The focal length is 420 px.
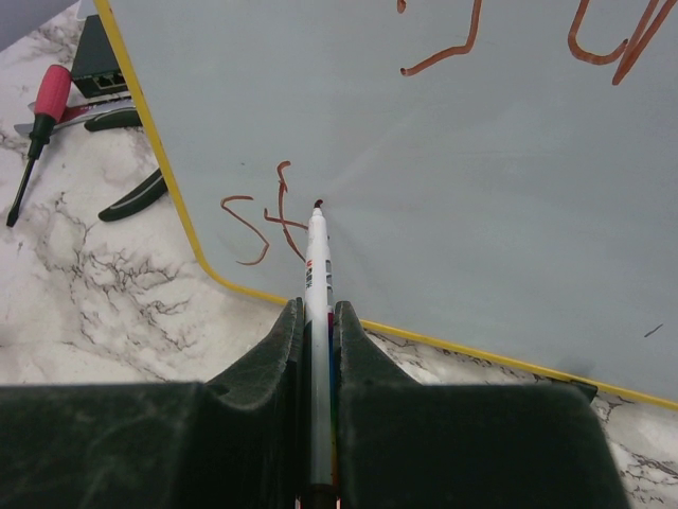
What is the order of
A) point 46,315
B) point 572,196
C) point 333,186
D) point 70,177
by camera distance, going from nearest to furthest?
point 572,196, point 333,186, point 46,315, point 70,177

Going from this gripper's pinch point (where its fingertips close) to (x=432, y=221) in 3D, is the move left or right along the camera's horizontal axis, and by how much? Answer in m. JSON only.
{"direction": "right", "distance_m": 0.045}

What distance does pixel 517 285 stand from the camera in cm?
19.2

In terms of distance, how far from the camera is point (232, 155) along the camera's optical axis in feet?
0.63

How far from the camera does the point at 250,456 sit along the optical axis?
53mm

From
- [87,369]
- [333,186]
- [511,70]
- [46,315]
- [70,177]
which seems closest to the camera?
[511,70]

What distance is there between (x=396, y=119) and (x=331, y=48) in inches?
1.32

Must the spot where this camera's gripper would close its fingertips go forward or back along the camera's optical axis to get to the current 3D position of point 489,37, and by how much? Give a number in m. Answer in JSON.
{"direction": "back", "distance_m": 0.026}

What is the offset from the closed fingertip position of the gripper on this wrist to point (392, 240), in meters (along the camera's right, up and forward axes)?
(0.030, 0.028, 0.048)

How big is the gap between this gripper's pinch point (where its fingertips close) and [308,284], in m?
0.01

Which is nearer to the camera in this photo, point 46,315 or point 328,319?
point 328,319

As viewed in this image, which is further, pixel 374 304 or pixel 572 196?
pixel 374 304

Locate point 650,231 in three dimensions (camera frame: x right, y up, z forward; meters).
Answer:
(0.113, 0.010, 0.151)

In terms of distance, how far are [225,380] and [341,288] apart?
0.16m

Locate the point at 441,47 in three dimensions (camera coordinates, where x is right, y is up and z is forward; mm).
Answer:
(31, 66, 130)

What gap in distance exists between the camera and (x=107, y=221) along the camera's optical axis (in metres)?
0.33

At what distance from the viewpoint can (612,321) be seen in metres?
0.19

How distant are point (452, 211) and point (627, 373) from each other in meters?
0.13

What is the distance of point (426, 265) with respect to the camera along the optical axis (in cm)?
20.3

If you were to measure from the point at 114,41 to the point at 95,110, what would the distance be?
280 millimetres

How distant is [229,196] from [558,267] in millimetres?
158

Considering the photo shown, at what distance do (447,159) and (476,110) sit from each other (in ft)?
0.07

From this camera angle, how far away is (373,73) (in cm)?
14.3

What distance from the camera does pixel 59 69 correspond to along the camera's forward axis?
1.267 feet

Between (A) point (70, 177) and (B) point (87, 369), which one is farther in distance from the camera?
(A) point (70, 177)

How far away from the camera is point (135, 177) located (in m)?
0.35

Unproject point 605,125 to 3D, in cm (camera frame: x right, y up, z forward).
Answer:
(8.3, 4.2, 13.0)
